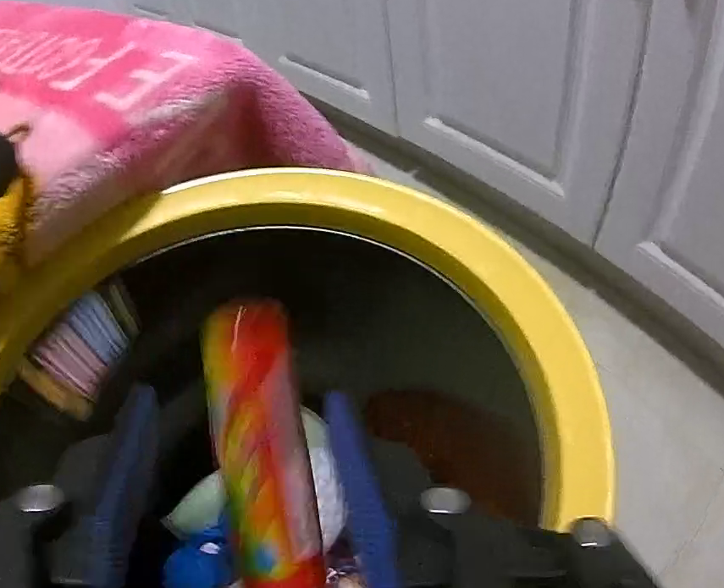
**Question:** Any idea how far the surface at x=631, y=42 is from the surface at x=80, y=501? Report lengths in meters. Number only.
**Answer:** 0.61

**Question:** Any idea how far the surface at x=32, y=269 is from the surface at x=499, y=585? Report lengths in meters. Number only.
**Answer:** 0.23

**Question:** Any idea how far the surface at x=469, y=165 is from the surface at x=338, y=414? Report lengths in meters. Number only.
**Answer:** 0.77

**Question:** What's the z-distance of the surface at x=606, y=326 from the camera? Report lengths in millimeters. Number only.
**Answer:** 750

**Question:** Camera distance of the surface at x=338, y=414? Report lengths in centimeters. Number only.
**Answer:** 11

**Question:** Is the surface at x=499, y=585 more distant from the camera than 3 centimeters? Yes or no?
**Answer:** yes

